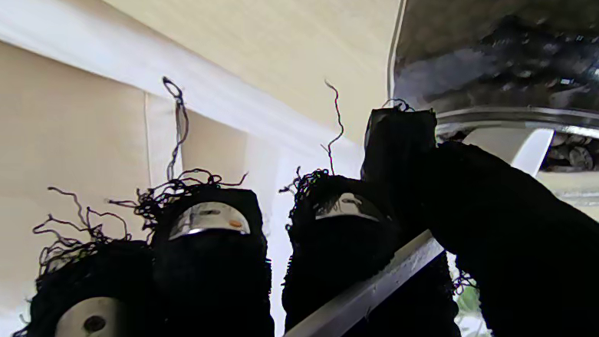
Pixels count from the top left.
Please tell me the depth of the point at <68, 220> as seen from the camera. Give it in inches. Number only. 14.0
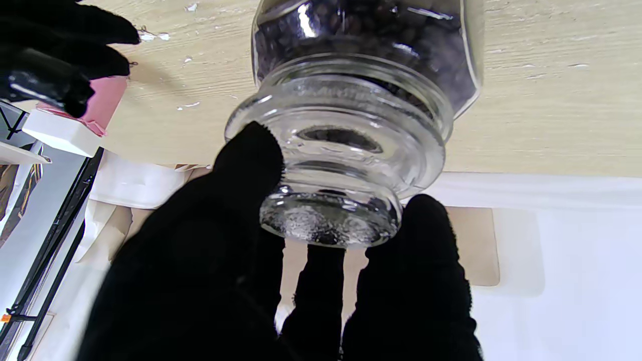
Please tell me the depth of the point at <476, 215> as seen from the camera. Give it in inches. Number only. 15.9
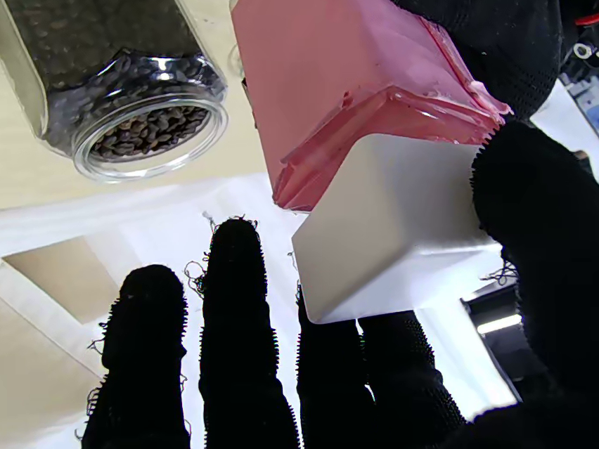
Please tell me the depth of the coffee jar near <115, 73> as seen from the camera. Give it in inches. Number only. 8.2
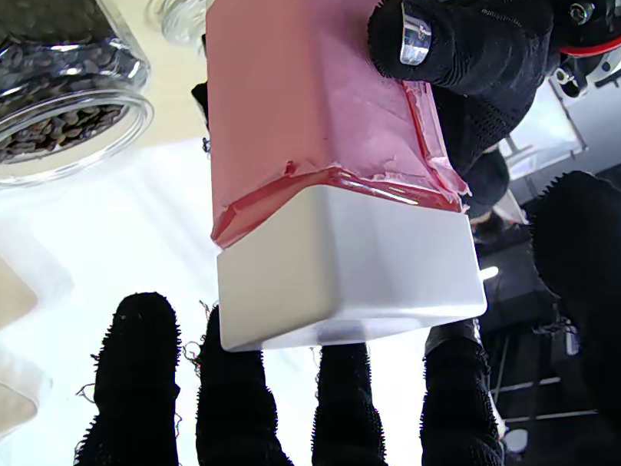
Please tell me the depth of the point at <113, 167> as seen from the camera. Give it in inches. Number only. 27.4
